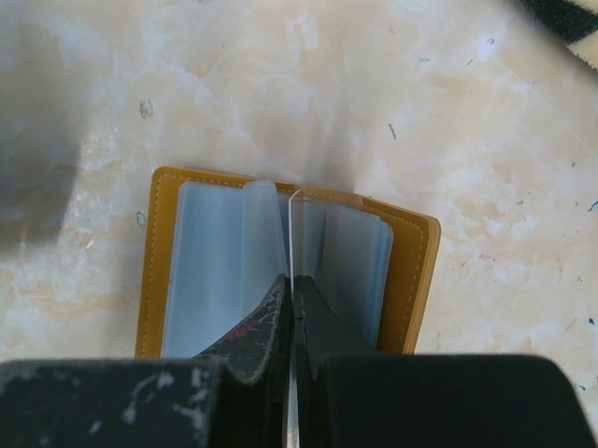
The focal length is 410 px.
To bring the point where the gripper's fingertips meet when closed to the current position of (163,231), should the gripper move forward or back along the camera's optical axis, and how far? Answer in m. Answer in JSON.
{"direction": "forward", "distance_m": 0.029}

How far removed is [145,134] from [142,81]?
2.2cm

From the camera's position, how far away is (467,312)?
18.7 cm

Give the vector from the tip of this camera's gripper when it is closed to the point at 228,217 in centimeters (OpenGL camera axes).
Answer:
(-2.8, 2.4, -2.0)

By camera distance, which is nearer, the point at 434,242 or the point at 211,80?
the point at 434,242

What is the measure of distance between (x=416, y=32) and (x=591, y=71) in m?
0.080

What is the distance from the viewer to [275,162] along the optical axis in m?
0.176

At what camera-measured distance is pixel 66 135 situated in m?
0.173

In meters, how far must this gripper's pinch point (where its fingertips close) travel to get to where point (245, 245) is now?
0.028

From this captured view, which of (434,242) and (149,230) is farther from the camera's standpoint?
(149,230)

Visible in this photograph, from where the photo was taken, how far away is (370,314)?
11.7 centimetres

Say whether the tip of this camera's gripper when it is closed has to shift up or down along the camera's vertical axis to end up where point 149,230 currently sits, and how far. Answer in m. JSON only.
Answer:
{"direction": "up", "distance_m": 0.019}

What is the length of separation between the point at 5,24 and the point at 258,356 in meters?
0.179

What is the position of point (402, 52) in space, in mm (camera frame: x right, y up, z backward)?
(44, 72, -170)

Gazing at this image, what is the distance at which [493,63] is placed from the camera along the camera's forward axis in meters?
0.171

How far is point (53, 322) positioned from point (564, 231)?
238 millimetres

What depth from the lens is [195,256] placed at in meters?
0.173

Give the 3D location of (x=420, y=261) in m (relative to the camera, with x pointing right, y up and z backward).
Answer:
(0.032, -0.010, -0.106)

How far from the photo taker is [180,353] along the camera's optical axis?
17.8 cm

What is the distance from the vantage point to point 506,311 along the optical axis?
0.614ft

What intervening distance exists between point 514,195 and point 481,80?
0.053 m

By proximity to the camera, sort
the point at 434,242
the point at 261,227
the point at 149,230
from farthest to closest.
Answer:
the point at 149,230 > the point at 261,227 > the point at 434,242

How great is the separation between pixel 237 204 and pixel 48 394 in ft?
0.450

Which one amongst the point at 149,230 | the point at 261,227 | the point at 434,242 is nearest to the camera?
the point at 434,242

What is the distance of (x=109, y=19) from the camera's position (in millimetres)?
166

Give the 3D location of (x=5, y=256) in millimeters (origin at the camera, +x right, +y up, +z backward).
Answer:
(-130, -14, -179)
